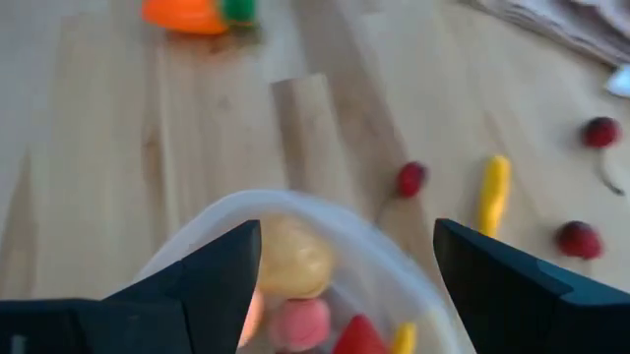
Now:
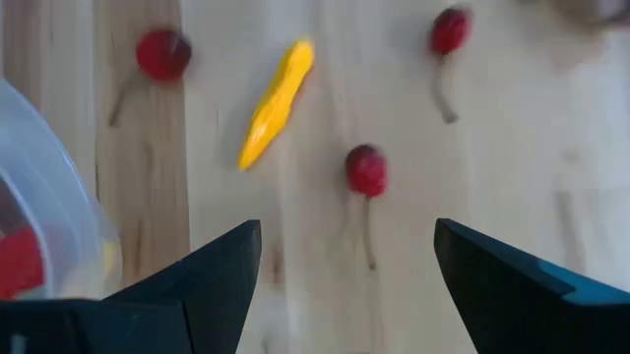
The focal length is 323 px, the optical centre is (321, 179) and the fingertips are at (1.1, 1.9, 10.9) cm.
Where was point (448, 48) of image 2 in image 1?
[603, 144]
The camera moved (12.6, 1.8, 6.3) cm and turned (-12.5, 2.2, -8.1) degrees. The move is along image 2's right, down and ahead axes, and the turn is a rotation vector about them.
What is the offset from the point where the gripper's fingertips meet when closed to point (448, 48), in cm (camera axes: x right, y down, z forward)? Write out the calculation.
Same point in image 1: (603, 144)
Lens distortion: small
Corrected for the turn = (603, 144) rotated by (12.5, -2.2, 8.1) degrees = (598, 113)
Parallax in x = 598 − 448 = 150 px
Pixels from centre = 598 − 321 = 277 px
Depth = (focal length × move right − pixels from centre × move ahead) / parallax = (323 × 12.6 − 277 × 6.3) / 150 = (4069.8 − 1745.1) / 150 = 2324.7 / 150 = 15.5 cm
Right of the camera = (x − centre x) × depth / focal length = (448 − 321) × 15.5 / 323 = 6.1 cm
Down from the camera = (y − centre y) × depth / focal length = (48 − 179) × 15.5 / 323 = -6.3 cm
Offset = (right, down, depth) − fingertips = (6.1, -6.3, 15.5) − (1.1, 1.9, 10.9) = (5.0, -8.2, 4.6) cm
If I closed now, would that point be between the fingertips? no
